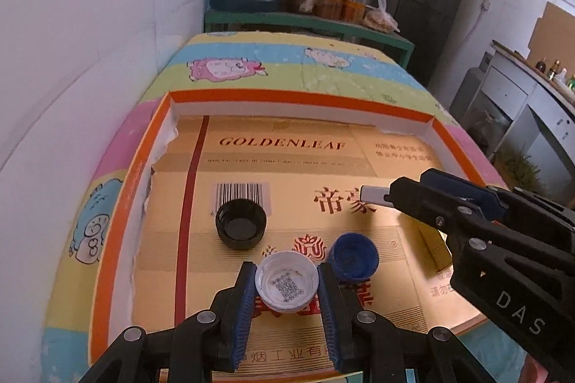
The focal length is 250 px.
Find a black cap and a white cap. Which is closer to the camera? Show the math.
Black cap: at (241, 224), depth ~ 15.2 cm
White cap: at (286, 282), depth ~ 12.0 cm
Depths: 12.0 < 15.2
Closer: white cap
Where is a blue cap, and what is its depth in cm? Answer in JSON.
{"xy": [353, 256], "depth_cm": 14.8}
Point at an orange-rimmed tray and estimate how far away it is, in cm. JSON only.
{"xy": [293, 96], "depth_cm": 22.8}
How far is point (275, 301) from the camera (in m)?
0.113
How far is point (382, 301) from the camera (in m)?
0.141
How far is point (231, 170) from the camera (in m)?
0.184
